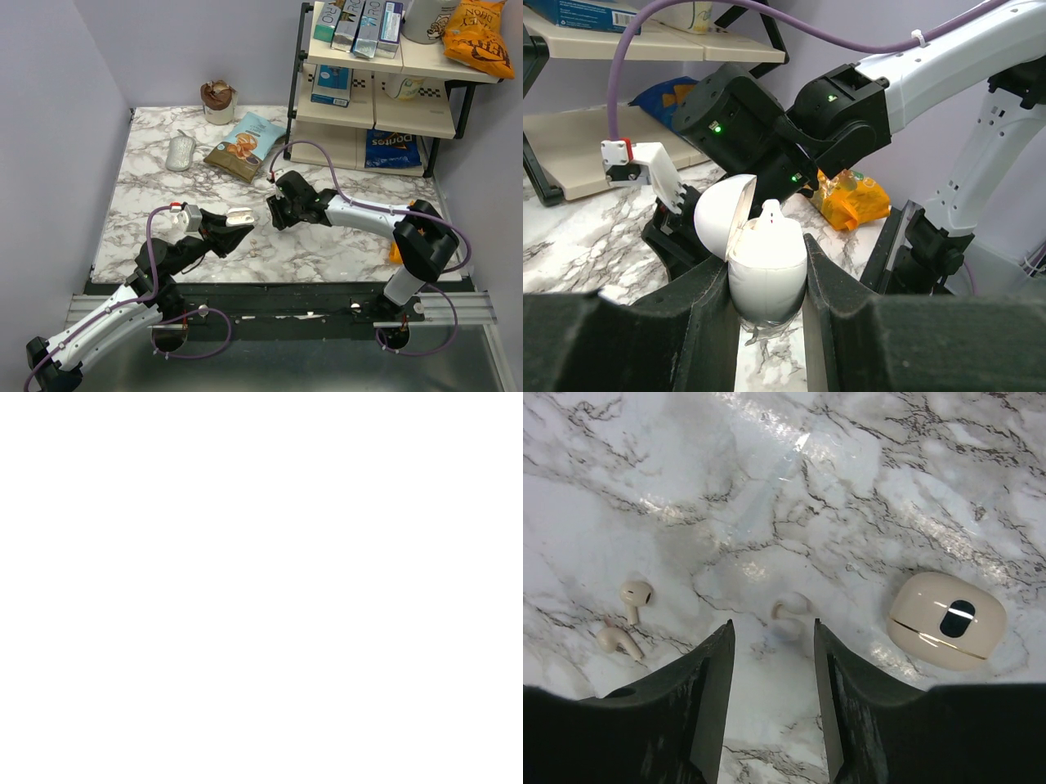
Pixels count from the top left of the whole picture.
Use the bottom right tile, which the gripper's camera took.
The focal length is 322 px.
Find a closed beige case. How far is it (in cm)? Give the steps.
Position in the image: (946, 621)
Edge pixels: (896, 596), (995, 646)
Size in pixels = sqrt((995 - 896)^2 + (646 - 596)^2) = 111 px
Physical size ≈ 5.2 cm
Distance = focal length * physical size / size in pixels = 322 * 5.2 / 111 = 15.1 cm
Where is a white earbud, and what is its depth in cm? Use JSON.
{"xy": [791, 610], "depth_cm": 19.0}
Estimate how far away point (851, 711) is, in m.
0.07
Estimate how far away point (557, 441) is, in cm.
18.7
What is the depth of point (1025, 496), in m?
0.15
